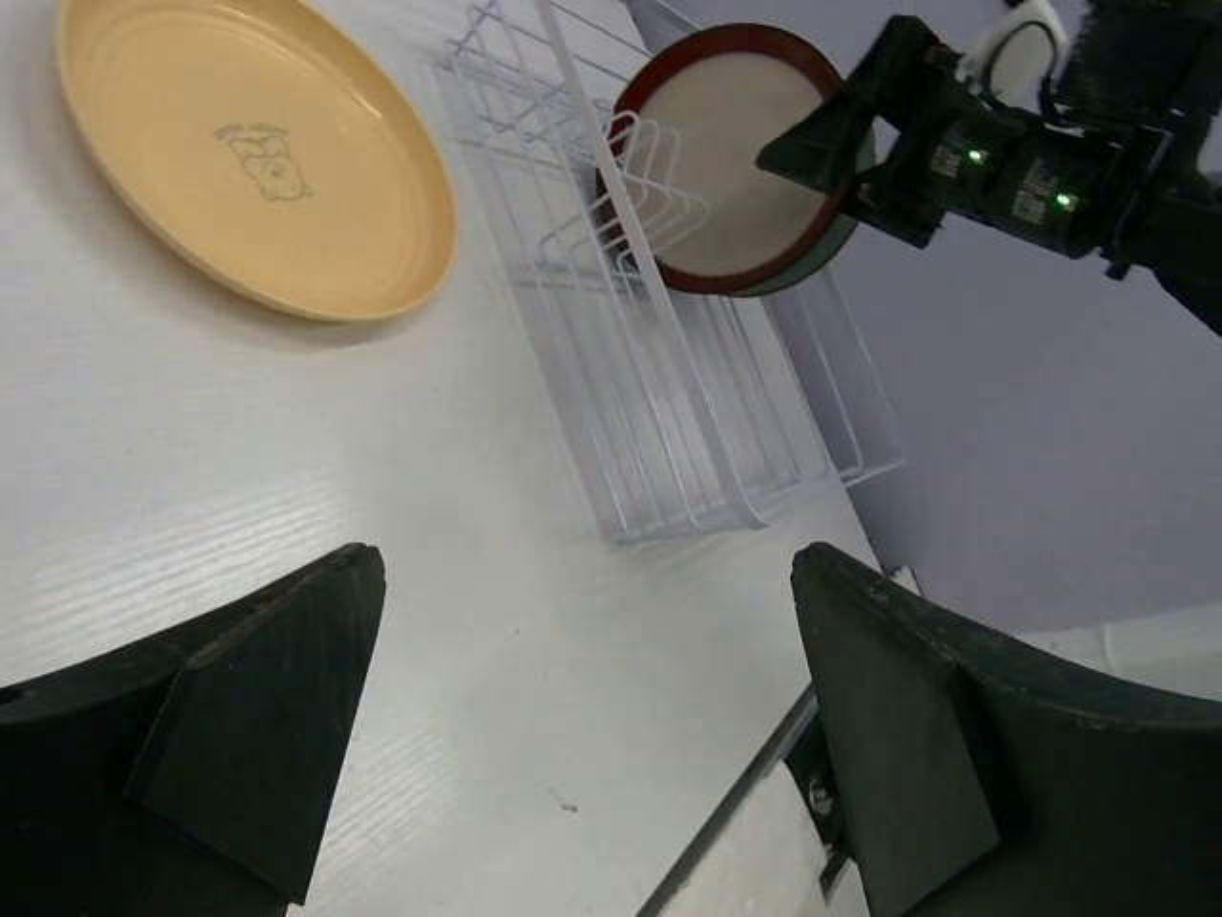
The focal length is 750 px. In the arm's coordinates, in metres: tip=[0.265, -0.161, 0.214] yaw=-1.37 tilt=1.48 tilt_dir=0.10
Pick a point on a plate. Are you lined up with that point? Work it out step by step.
Plate: at (252, 134)
Where the gripper would land if lowered straight down: (198, 719)
Offset right in the image ≈ -0.056 m (measured parallel to the ground, though from here the point appears right of the landing spot)
Offset up in the image ≈ 0.278 m
Image right, in the arm's axes = (cos(yaw), sin(yaw)) = (cos(-1.37), sin(-1.37)) = (0.199, -0.980)
Image up, in the arm's axes = (-sin(yaw), cos(yaw)) = (0.980, 0.199)
Move = offset right × image right + offset up × image up = -0.056 × (0.199, -0.980) + 0.278 × (0.980, 0.199) = (0.261, 0.110) m
Target = tip + move = (0.265, -0.161) + (0.261, 0.110) = (0.526, -0.051) m
Length of the move = √(0.261² + 0.110²) = 0.283 m
Lined up (within 0.02 m)? 0.283 ≥ 0.02, so no
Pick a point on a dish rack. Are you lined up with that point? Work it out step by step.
Dish rack: at (625, 348)
Where the gripper would land if lowered straight down: (198, 719)
Offset right in the image ≈ 0.230 m
Offset up in the image ≈ 0.316 m
Image right, in the arm's axes = (cos(yaw), sin(yaw)) = (cos(-1.37), sin(-1.37)) = (0.199, -0.980)
Image up, in the arm's axes = (-sin(yaw), cos(yaw)) = (0.980, 0.199)
Move = offset right × image right + offset up × image up = 0.230 × (0.199, -0.980) + 0.316 × (0.980, 0.199) = (0.355, -0.163) m
Target = tip + move = (0.265, -0.161) + (0.355, -0.163) = (0.620, -0.324) m
Length of the move = √(0.355² + (-0.163)²) = 0.391 m
Lined up (within 0.02 m)? 0.391 ≥ 0.02, so no
